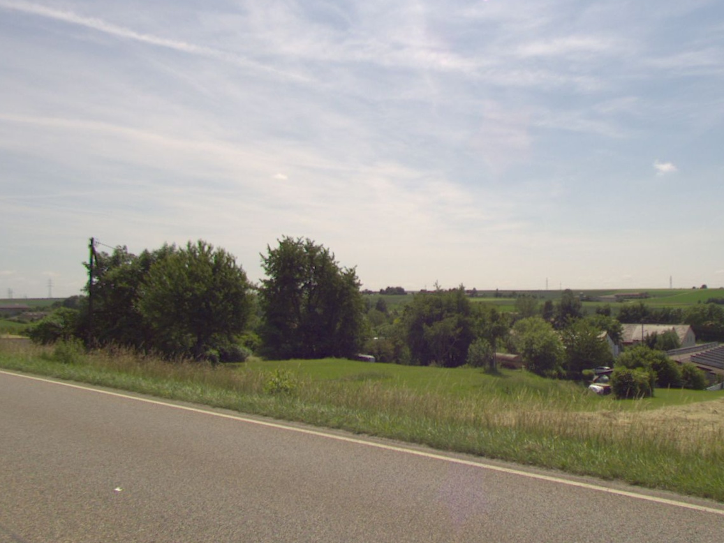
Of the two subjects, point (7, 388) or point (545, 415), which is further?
point (545, 415)

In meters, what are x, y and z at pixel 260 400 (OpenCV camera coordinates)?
(-2.03, 2.52, 12.95)

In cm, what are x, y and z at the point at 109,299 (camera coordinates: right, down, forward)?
(-2101, 233, 5483)

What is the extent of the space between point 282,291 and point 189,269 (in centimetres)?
2675

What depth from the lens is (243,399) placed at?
13473 millimetres

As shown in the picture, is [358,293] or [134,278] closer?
[134,278]

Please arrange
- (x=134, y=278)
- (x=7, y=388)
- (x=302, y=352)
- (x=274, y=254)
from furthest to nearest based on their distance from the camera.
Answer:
(x=274, y=254)
(x=302, y=352)
(x=134, y=278)
(x=7, y=388)

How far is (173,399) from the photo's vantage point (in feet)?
38.1

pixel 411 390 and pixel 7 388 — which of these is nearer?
pixel 7 388

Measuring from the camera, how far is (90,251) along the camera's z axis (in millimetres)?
53772

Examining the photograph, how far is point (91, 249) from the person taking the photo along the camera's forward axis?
53.8m

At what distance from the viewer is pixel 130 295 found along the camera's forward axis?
53.2m

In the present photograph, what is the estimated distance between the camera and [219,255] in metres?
44.9

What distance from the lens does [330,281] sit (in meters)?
73.1

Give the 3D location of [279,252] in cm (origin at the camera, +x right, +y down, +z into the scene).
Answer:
(-917, -197, 7222)

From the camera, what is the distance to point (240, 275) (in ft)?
148

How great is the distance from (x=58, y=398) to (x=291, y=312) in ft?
208

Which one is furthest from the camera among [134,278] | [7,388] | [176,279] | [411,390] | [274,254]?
[274,254]

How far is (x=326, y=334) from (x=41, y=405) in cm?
6252

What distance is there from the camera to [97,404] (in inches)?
455

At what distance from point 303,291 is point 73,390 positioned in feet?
201

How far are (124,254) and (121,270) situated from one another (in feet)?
15.8

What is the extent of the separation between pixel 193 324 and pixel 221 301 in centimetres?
252
